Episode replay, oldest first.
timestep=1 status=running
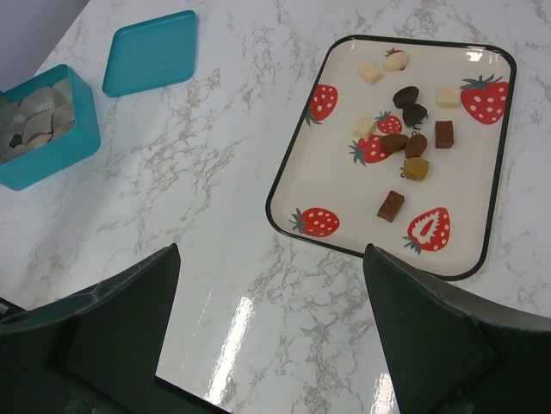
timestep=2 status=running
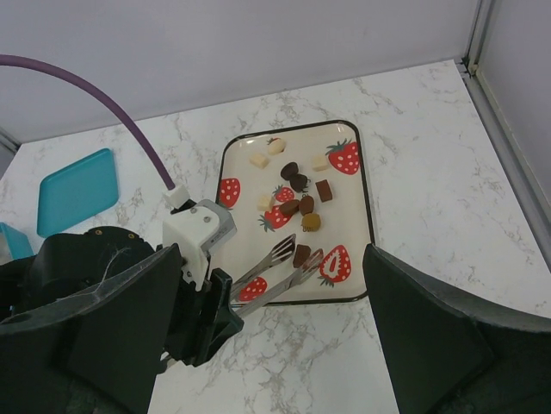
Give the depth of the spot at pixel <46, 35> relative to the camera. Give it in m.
Roughly 0.674 metres from the viewpoint.
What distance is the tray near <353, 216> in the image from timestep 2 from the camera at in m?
It's 0.539 metres away.
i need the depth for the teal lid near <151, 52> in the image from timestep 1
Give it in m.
Looks like 0.659 metres.
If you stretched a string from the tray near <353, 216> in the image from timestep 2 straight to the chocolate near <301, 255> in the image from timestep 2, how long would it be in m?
~0.108 metres
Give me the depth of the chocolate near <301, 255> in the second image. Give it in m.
Looks like 0.510 metres.
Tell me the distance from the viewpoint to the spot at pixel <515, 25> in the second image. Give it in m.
Its depth is about 0.548 metres.
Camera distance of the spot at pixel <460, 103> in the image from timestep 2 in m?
Close to 0.614 metres.
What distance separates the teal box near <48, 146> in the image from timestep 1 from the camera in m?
The teal box near <48, 146> in the image from timestep 1 sits about 0.534 metres away.
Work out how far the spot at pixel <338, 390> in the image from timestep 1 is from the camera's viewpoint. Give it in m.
0.361 metres from the camera.
